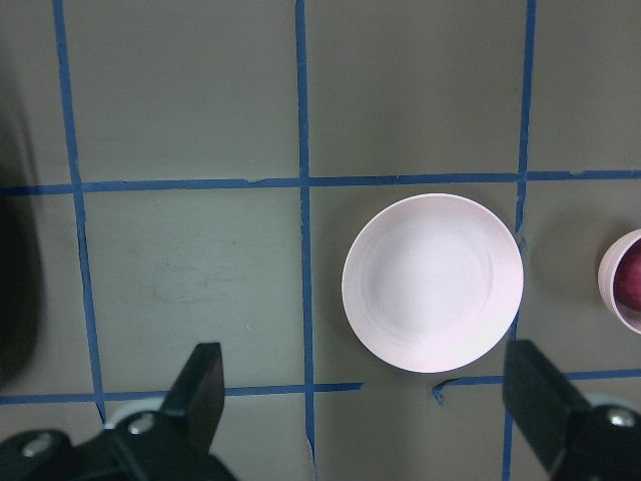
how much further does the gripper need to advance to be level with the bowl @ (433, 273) 14.1 in
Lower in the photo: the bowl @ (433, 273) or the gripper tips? the gripper tips
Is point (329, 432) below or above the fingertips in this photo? below
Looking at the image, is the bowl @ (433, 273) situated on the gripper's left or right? right
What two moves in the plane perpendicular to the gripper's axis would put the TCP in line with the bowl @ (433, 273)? right by 3.8 in; down by 2.9 in
